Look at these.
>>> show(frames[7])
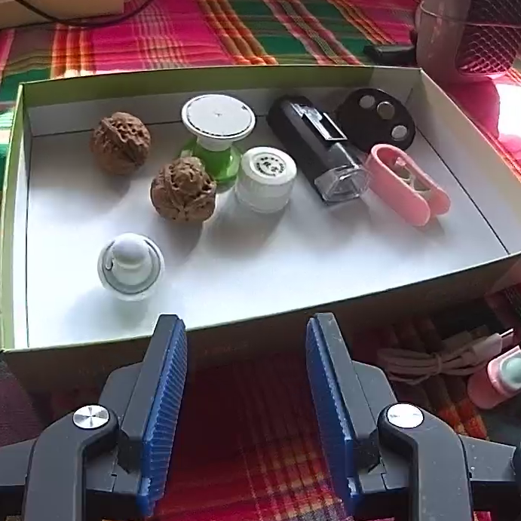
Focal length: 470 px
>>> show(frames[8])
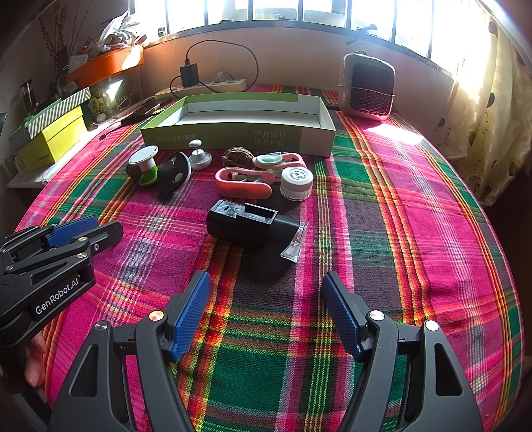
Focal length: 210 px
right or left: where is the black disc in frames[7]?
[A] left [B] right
B
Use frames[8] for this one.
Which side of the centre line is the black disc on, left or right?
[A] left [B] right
A
